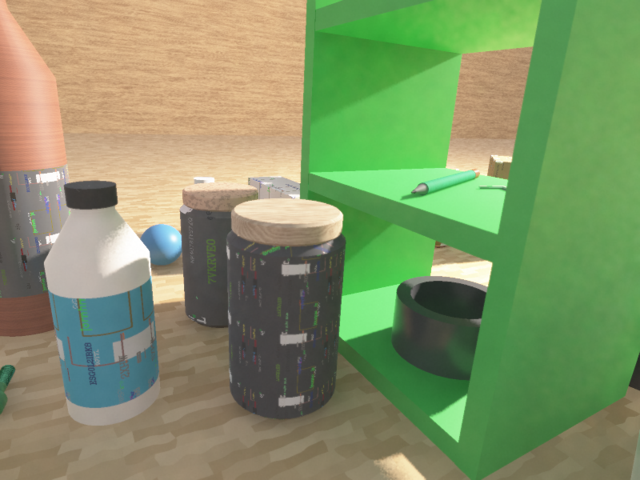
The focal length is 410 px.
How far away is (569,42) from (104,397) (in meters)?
0.337

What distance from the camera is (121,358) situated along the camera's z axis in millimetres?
280

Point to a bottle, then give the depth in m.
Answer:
(102, 309), 0.264 m

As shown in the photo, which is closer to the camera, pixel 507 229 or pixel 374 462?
pixel 507 229

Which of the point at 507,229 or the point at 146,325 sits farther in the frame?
the point at 146,325

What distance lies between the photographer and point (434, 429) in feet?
0.939

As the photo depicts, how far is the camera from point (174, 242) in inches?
21.72

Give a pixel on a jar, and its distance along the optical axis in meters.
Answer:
[284, 305], 0.268 meters

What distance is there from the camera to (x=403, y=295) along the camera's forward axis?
364 mm

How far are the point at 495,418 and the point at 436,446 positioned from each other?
0.190ft

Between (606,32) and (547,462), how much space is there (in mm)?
261

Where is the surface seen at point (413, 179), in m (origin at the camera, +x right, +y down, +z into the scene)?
(0.088, -0.057, 0.392)

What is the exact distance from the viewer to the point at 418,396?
309 millimetres

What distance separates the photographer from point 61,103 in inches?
94.76

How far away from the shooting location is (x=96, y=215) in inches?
10.37

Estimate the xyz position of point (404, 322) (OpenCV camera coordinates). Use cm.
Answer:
(7.1, 6.9, 34.9)

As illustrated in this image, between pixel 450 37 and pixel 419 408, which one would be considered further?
pixel 450 37

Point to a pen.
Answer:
[446, 182]

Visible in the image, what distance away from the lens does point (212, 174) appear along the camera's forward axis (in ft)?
4.333

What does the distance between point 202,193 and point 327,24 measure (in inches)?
7.25
